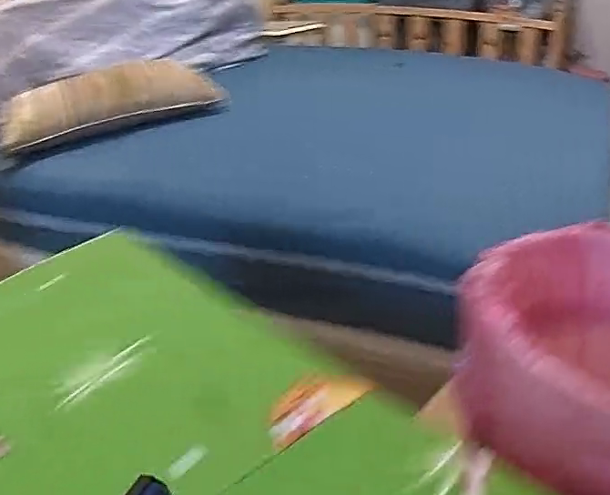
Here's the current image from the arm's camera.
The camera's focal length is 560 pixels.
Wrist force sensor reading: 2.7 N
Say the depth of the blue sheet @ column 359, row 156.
Approximately 39.6 inches.
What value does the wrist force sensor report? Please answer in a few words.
2.7 N
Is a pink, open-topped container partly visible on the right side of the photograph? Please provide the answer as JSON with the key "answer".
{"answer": "yes"}
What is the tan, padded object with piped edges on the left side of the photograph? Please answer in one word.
Pillow
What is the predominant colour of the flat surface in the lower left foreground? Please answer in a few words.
Bright green
